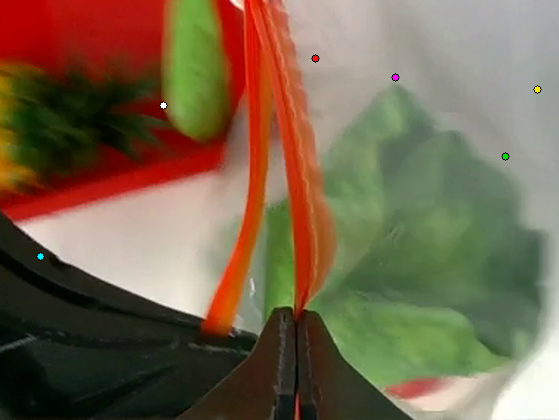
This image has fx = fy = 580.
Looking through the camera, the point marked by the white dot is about 41.2 centimetres away.
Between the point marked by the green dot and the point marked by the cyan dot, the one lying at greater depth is the point marked by the green dot.
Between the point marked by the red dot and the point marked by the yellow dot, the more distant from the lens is the point marked by the red dot.
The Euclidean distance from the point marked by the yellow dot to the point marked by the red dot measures 14.1 centimetres.
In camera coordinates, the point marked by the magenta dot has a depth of 36.6 centimetres.
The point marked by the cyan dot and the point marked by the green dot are 26.6 centimetres apart.
